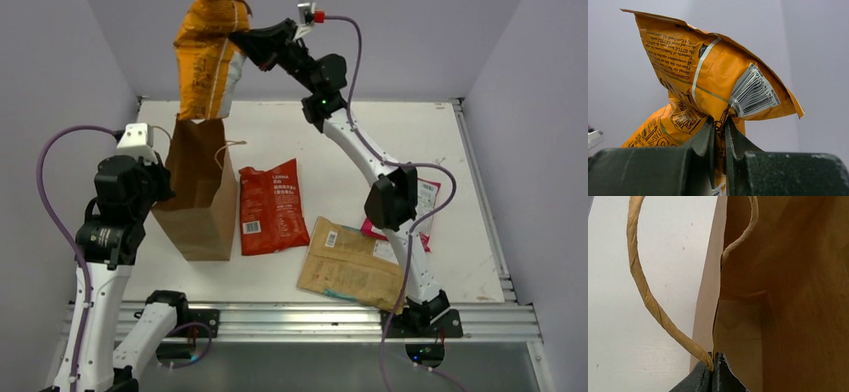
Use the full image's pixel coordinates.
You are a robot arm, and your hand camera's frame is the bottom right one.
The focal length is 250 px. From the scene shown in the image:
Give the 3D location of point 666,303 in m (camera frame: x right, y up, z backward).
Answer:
(-0.096, -0.019, -0.461)

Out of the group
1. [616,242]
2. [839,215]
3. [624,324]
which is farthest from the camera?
[616,242]

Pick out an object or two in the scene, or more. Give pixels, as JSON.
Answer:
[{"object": "twine loop handle", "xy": [635, 268]}]

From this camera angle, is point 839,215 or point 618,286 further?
point 618,286

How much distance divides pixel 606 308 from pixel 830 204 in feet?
1.294

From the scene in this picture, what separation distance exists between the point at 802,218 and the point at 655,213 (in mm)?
381

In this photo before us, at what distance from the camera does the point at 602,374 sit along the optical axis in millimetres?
403

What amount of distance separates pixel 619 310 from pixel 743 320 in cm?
22.4

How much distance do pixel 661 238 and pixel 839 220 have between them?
0.379m

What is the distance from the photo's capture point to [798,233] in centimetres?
25.9

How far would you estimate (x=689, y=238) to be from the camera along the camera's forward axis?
52.2cm

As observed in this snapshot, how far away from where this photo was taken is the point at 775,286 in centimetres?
36.0

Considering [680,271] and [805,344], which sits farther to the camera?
[680,271]

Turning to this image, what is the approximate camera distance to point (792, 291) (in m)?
0.315

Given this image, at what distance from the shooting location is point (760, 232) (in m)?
0.261

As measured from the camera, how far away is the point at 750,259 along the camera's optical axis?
1.026ft

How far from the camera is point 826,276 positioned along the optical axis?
0.799 feet

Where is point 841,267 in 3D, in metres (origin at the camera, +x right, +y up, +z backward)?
(0.112, 0.024, -0.221)
